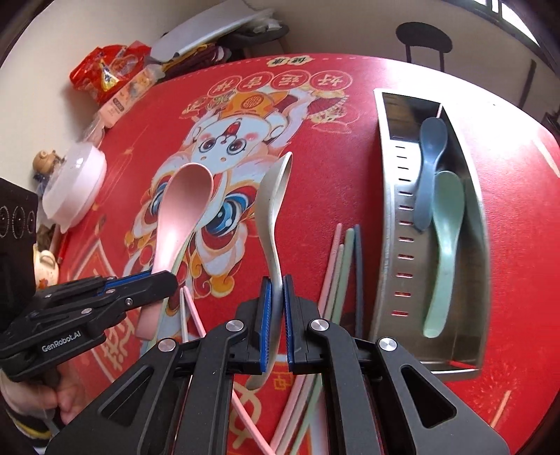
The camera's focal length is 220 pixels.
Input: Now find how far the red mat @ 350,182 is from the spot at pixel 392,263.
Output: 8.9 centimetres
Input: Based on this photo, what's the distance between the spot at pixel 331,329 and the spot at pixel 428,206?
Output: 14.7 centimetres
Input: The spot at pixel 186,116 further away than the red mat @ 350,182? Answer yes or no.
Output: yes
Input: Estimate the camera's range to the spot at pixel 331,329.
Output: 7.5 centimetres
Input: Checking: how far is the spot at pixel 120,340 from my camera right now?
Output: 19.7 centimetres
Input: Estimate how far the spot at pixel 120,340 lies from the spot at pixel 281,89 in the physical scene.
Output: 44.3 centimetres
